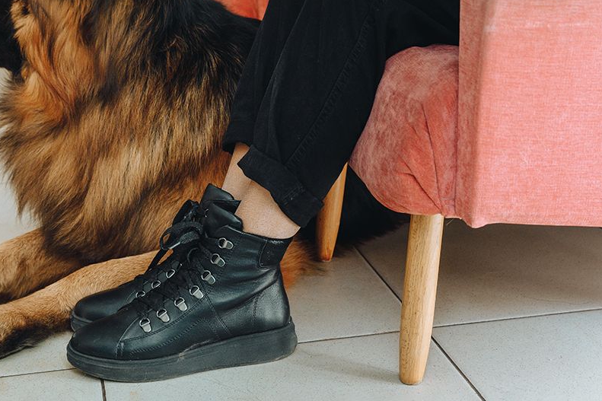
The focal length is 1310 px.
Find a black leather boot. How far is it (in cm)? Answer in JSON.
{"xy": [197, 308], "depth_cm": 158.4}
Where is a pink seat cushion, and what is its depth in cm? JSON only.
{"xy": [412, 132], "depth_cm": 149.0}
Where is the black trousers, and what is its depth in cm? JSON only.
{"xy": [349, 40], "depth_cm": 153.1}
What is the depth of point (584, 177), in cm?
146.8
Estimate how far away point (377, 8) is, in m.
1.537
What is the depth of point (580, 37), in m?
1.422
